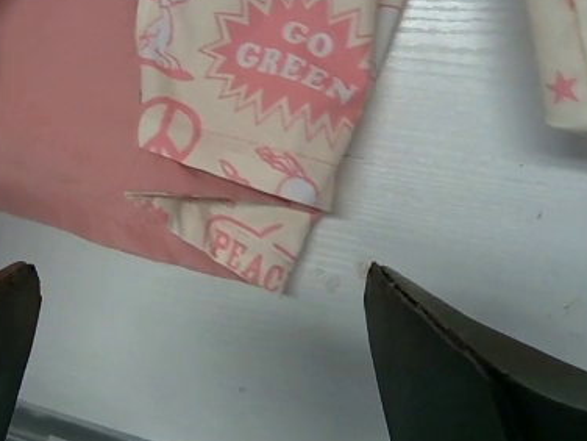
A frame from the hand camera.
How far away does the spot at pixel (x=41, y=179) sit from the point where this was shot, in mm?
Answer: around 288 millimetres
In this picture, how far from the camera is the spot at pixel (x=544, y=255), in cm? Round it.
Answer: around 25 centimetres
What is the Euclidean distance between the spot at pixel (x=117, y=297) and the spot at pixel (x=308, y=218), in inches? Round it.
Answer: around 4 inches
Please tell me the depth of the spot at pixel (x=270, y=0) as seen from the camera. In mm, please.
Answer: around 240 millimetres
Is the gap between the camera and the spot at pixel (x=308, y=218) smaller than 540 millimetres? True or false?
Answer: true
